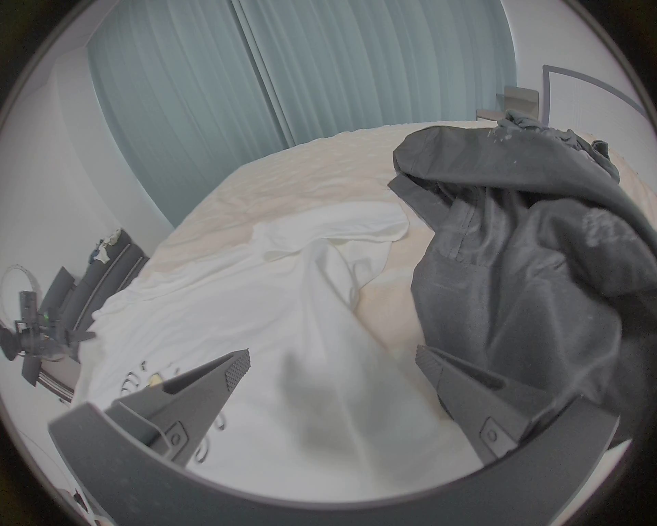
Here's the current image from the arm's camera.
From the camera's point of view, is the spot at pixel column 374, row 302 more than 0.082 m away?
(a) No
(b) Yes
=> b
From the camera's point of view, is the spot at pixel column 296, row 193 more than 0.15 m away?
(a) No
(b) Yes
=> b
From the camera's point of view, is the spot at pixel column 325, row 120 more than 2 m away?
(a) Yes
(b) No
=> b
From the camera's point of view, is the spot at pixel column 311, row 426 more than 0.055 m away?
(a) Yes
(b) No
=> a
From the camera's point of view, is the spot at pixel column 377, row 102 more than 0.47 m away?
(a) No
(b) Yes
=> b
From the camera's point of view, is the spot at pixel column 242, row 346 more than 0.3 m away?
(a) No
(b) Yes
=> a
